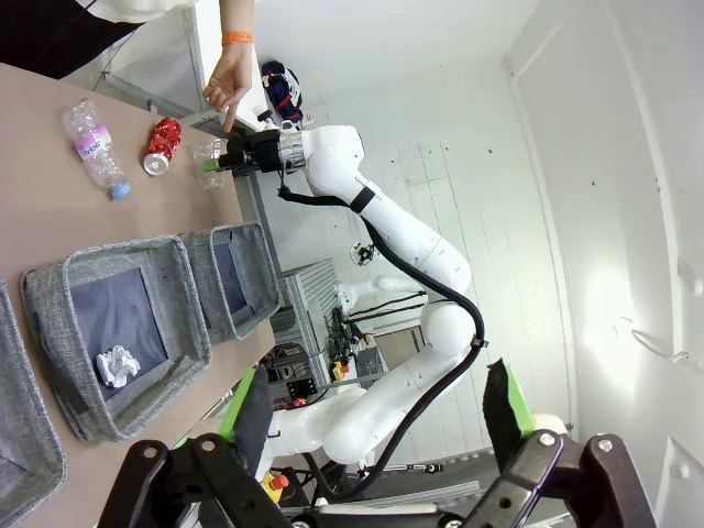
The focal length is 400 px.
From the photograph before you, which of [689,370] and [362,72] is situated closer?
[689,370]

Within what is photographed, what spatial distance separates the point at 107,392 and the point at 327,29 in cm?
246.3

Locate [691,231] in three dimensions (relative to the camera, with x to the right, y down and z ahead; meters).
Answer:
(1.675, -0.201, 1.475)

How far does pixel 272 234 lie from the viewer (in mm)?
3493

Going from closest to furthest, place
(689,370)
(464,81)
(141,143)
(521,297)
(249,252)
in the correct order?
(141,143)
(249,252)
(689,370)
(464,81)
(521,297)

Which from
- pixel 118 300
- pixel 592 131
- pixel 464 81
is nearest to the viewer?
pixel 118 300

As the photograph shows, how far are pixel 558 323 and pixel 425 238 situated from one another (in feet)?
10.635

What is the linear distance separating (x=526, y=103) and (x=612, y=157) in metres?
1.304

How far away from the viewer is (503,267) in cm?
340.8

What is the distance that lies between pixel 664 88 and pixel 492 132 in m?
1.923

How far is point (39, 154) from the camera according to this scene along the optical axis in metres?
0.396

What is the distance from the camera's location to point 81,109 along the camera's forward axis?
44.2cm

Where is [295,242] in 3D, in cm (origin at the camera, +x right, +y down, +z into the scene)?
(-53.1, -25.8, 348.3)

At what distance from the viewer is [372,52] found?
2.634m

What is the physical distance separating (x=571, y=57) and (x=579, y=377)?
2.773m

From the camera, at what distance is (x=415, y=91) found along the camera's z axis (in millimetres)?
3216

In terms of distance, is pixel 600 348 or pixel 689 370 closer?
pixel 689 370

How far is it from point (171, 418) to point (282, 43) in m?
2.420

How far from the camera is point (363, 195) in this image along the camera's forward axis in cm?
81.1

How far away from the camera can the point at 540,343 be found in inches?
137.11

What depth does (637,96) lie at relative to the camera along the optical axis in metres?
1.618

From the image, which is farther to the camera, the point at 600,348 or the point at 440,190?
the point at 440,190

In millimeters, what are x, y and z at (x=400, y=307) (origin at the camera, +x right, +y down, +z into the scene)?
(357, 281, 3131)
